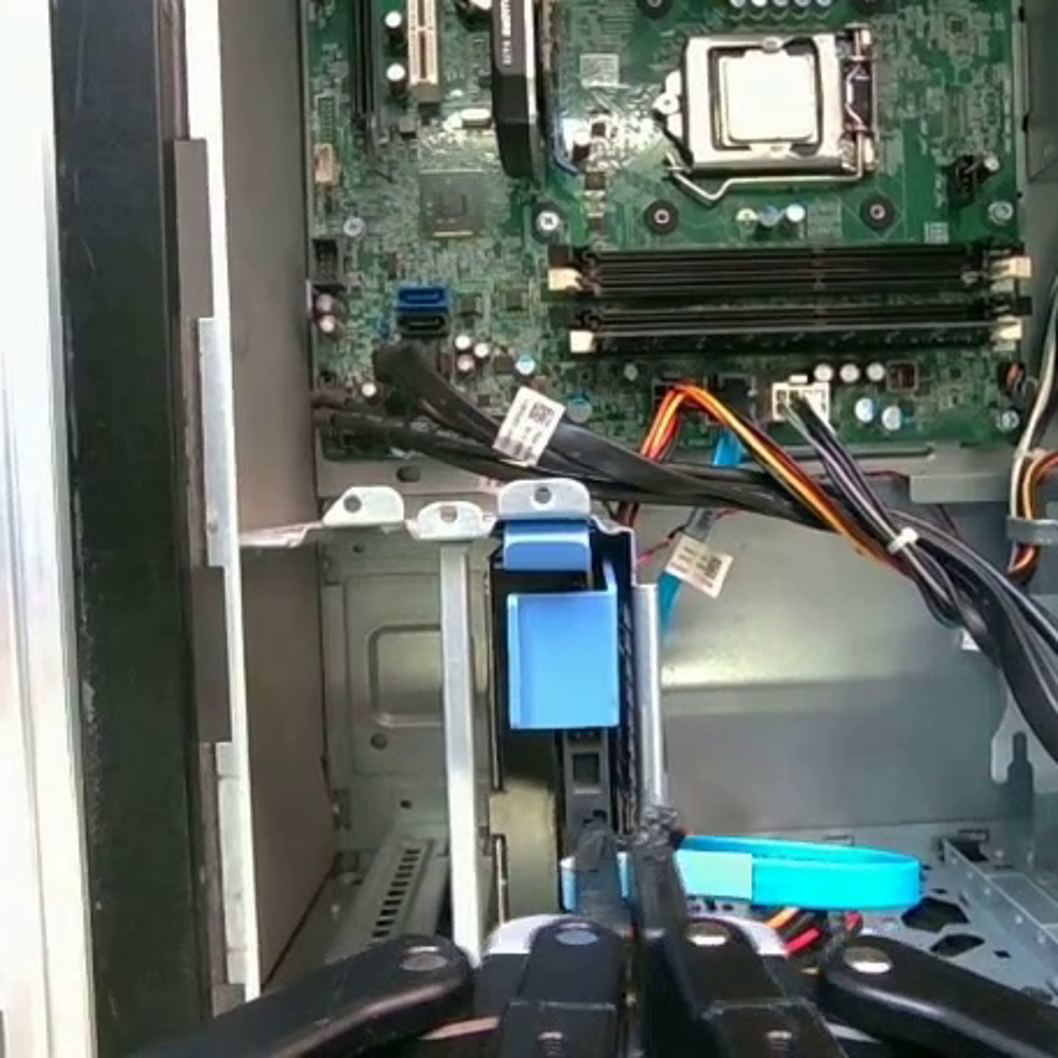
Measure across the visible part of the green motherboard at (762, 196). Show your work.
True span ≈ 24.5 cm
Edges: (312, 196), (1017, 196)
Apparent span = 1017 - 312 = 705 px
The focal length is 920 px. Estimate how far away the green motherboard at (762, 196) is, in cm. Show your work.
Depth = focal length · true span / apparent span = 920 · 24.5 / 705 = 32.0 cm
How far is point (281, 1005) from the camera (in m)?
0.096
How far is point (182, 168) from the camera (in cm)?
16.0
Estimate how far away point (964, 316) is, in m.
0.309
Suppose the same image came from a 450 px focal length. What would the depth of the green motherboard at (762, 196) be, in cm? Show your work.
Depth = focal length · true span / apparent span = 450 · 24.5 / 705 = 15.6 cm
